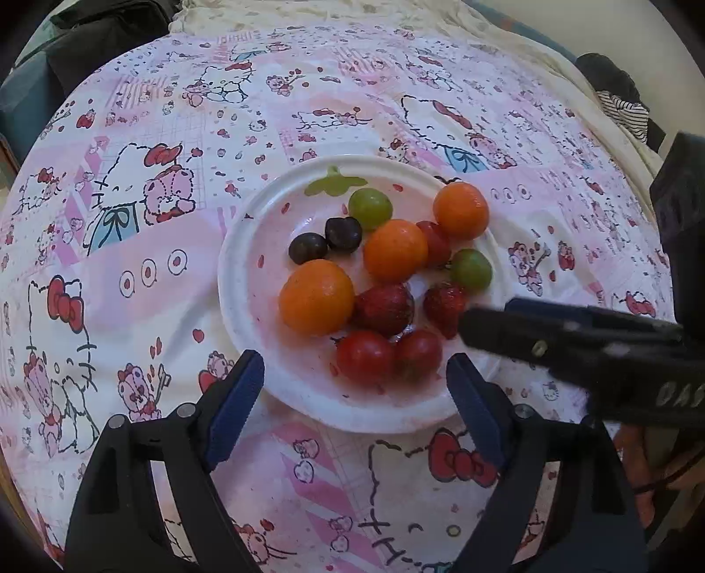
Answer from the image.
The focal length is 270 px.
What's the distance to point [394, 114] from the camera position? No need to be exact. The depth is 25 cm.
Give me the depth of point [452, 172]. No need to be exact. That's 21 cm.
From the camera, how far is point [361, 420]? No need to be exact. About 12 cm from the camera.
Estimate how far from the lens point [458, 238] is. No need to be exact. I'd estimate 18 cm.
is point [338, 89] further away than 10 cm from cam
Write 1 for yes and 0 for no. 1
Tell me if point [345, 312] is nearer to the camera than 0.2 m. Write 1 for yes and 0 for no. 1
